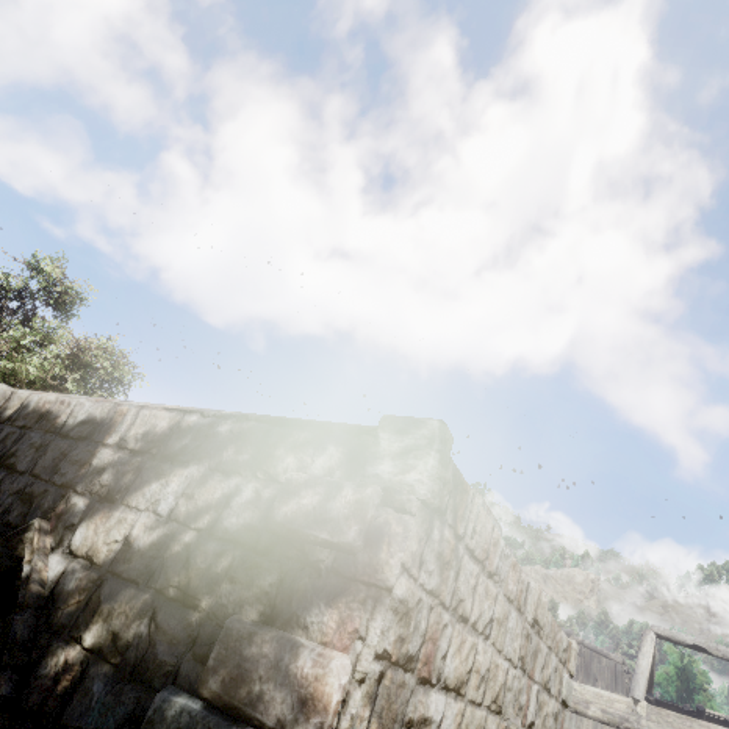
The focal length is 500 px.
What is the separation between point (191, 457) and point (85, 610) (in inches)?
44.7

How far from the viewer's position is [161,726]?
2533mm

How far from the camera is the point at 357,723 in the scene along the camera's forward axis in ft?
7.62

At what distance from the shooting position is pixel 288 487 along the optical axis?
3.12m

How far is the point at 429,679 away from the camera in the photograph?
297cm

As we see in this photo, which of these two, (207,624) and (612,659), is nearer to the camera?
(207,624)

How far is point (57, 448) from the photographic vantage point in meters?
4.68

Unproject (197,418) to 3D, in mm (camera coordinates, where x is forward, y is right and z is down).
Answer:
(4050, -1319, 446)

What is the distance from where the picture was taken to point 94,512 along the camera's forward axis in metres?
3.89

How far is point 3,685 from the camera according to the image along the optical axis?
3.11 meters

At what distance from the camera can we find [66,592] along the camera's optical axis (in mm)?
3503

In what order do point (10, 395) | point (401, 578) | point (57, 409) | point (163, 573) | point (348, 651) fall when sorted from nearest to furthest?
point (348, 651), point (401, 578), point (163, 573), point (57, 409), point (10, 395)

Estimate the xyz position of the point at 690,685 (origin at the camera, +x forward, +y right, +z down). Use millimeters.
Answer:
(26972, 17867, 17675)

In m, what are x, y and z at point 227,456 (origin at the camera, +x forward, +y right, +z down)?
(3.64, -0.97, 0.67)

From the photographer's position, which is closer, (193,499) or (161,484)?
(193,499)

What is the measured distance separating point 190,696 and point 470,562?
188cm

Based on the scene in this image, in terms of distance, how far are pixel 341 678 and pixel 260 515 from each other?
111cm

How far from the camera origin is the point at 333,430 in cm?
334

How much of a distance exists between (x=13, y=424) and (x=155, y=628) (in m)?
3.45

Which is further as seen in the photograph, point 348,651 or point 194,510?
point 194,510

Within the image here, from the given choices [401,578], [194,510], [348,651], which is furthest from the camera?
[194,510]

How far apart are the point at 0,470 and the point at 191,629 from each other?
3179 millimetres

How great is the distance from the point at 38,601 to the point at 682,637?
73.6 ft
